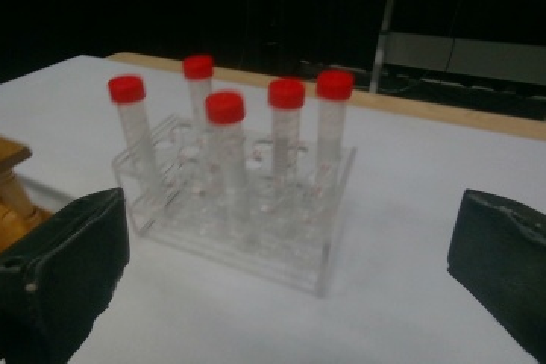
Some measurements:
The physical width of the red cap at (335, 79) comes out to 1.9 cm.
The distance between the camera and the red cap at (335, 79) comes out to 18.8 cm.
